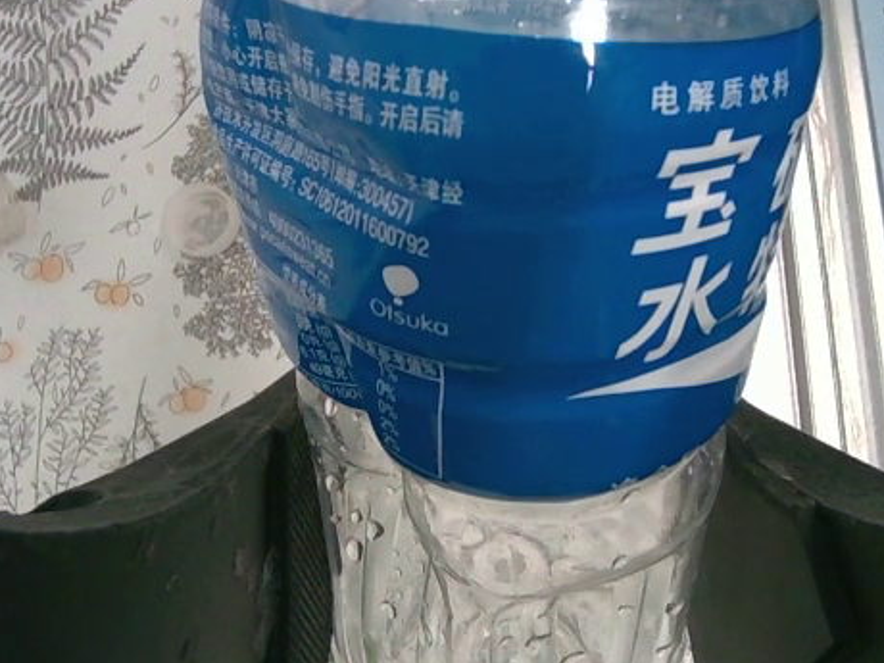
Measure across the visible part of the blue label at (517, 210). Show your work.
True size ≈ 5.3 cm
Edge pixels: (226, 152), (770, 261)
Size in the image = √((770 - 226)² + (261 - 152)²) = 555 px
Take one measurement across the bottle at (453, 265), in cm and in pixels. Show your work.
True size ≈ 5.1 cm
Edge pixels: (260, 265), (767, 265)
Size in the image = 767 - 260 = 507 px
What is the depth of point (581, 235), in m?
0.059
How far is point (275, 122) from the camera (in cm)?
6.5
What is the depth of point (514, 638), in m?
0.092
